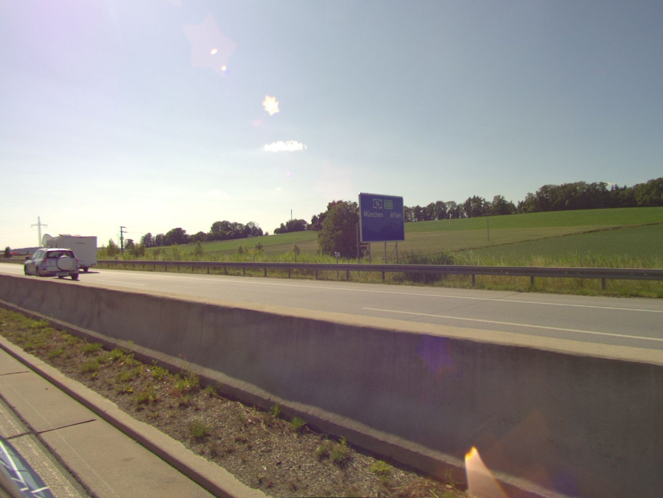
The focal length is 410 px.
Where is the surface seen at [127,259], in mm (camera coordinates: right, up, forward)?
(-20184, -1037, 41159)

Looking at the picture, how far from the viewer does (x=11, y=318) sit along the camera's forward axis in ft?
30.3

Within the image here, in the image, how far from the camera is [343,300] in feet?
37.5

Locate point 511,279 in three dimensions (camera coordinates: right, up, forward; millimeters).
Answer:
(6874, -1136, 15753)

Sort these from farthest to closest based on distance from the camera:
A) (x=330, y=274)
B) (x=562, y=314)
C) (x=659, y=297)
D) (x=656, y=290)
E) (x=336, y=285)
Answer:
(x=330, y=274)
(x=336, y=285)
(x=656, y=290)
(x=659, y=297)
(x=562, y=314)

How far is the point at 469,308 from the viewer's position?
30.9ft

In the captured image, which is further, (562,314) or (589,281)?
(589,281)

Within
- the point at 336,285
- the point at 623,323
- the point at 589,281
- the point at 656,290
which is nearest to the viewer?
the point at 623,323

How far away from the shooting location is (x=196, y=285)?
1814 centimetres

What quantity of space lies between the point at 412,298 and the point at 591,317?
4.85 metres

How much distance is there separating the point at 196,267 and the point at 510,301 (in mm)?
21979

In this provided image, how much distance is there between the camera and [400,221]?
22.5 metres

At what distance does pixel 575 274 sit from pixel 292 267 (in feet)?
42.1

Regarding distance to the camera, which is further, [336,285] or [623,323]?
[336,285]

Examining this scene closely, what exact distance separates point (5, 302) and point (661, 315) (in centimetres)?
1575

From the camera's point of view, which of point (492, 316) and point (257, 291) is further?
point (257, 291)

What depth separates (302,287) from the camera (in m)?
16.2

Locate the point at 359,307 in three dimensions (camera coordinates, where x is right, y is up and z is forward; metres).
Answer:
(0.65, -1.35, 9.78)

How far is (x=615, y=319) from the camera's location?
7.75 metres

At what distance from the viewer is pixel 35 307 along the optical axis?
9.21 metres

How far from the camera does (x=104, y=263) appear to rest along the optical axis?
1928cm

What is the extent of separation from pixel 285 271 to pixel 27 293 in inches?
599

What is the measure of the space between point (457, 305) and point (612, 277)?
556cm
